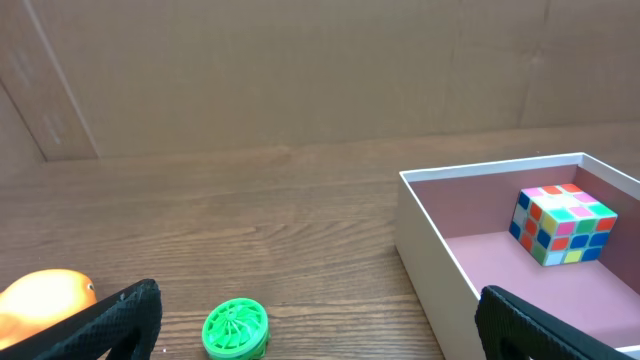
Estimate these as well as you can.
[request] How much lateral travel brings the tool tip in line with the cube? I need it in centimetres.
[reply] 21.5 right
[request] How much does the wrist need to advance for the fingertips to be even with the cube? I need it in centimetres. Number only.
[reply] 17.0
